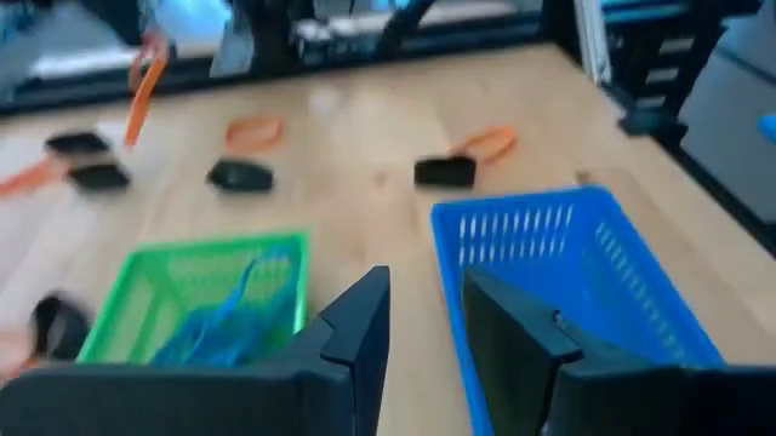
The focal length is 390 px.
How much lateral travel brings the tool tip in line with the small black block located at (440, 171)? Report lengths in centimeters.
3.0 centimeters right.

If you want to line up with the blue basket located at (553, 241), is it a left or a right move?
Right.

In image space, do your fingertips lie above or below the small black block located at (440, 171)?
Below.

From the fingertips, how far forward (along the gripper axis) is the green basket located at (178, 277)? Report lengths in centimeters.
12.9 centimeters.

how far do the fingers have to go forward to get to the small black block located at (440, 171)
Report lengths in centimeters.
22.6 centimeters.

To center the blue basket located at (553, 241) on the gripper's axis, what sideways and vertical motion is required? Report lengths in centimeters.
10.1 centimeters right, then 5.0 centimeters down.

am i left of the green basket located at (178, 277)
No.

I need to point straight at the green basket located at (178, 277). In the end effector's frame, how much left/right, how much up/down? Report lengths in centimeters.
14.8 centimeters left, then 6.5 centimeters down.

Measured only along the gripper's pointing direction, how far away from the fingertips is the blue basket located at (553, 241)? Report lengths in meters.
0.153 meters.

